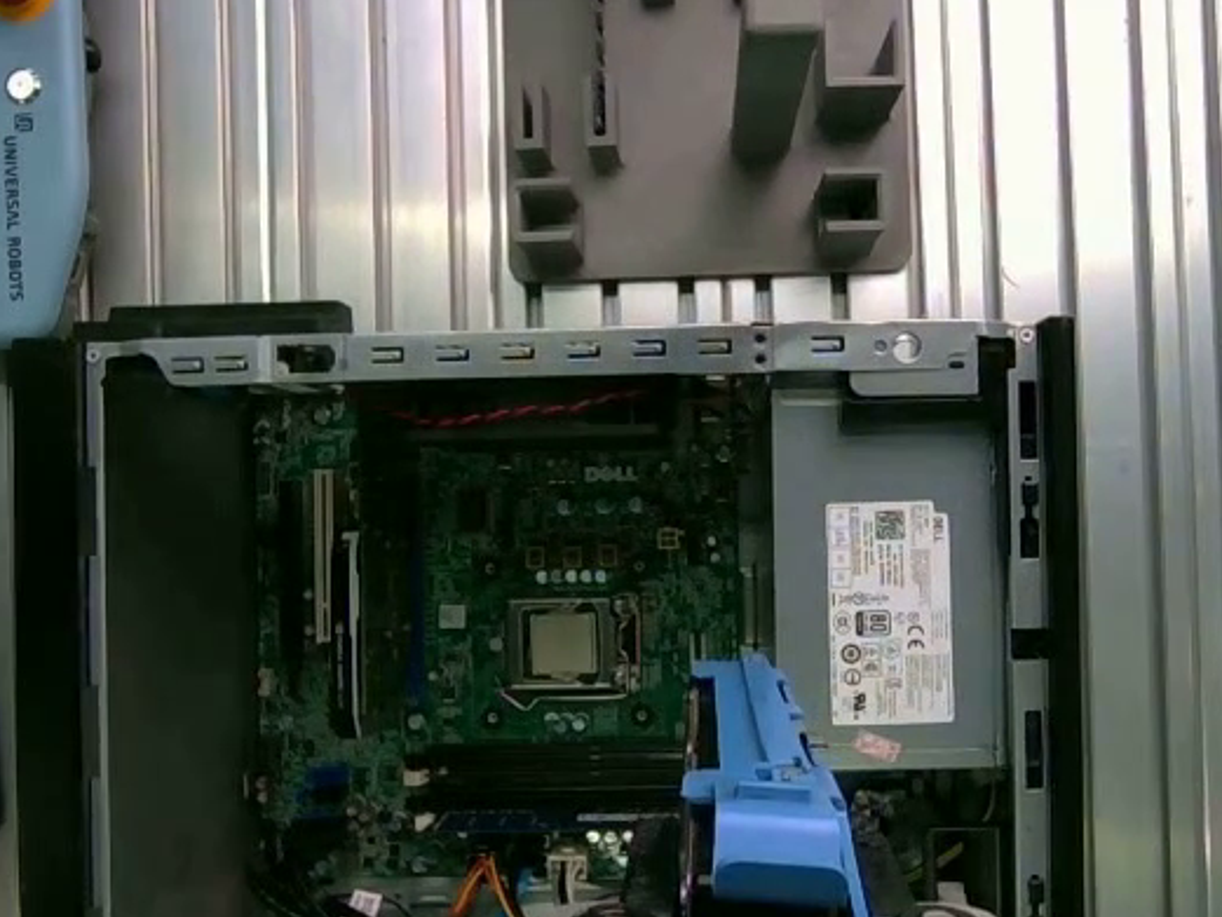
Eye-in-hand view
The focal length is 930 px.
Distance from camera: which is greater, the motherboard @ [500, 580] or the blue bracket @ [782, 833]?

motherboard

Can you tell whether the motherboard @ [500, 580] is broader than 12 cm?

yes

